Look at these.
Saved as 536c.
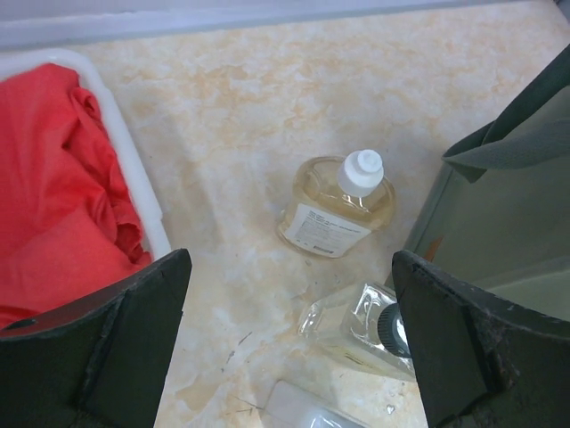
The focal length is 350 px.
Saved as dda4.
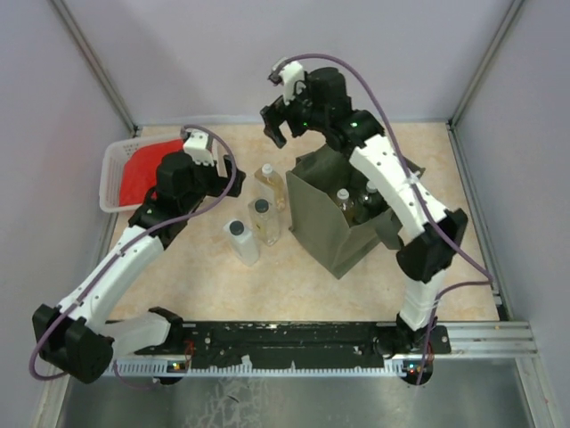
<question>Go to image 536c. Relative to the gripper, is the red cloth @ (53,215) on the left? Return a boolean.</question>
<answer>True</answer>
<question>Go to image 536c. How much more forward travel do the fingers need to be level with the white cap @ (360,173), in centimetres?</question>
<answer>9.9 cm</answer>
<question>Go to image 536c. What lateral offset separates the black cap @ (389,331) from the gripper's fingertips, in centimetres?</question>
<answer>6.1 cm right</answer>
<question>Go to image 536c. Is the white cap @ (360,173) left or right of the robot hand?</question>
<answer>Right</answer>
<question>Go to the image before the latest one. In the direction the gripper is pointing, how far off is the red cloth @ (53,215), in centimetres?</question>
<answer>10.4 cm</answer>
